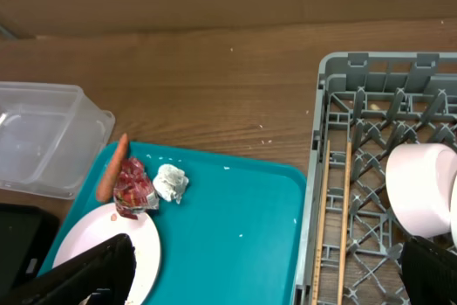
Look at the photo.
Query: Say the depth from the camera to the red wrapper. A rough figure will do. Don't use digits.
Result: four hundred seventy-one millimetres
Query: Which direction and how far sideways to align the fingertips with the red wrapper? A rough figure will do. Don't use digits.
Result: left: two hundred twenty-three millimetres
